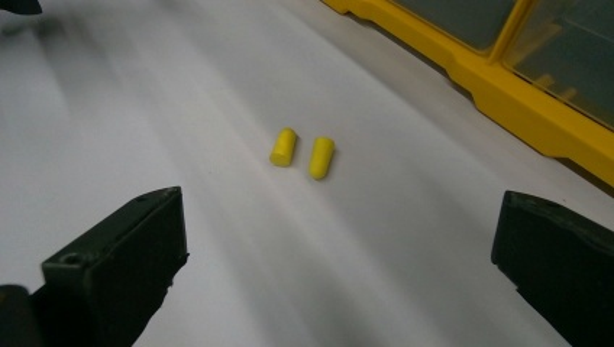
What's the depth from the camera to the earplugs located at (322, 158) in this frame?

Estimated at 184 millimetres.

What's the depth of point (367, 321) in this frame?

Estimated at 146 millimetres.

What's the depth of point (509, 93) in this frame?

Estimated at 181 millimetres.

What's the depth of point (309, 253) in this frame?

Estimated at 165 millimetres.

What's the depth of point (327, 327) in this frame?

Estimated at 146 millimetres.

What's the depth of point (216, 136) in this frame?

Estimated at 211 millimetres.

